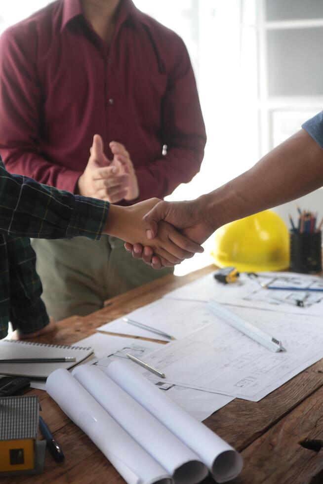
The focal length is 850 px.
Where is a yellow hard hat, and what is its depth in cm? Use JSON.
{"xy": [253, 243], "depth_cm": 278.7}
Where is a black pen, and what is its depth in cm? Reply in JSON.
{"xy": [51, 441], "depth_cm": 163.6}
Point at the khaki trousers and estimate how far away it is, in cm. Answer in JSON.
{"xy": [87, 274], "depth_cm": 284.4}
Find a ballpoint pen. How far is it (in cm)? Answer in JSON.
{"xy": [147, 328], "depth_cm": 215.9}
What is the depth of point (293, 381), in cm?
184.9
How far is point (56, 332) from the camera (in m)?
2.18
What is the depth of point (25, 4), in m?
3.87
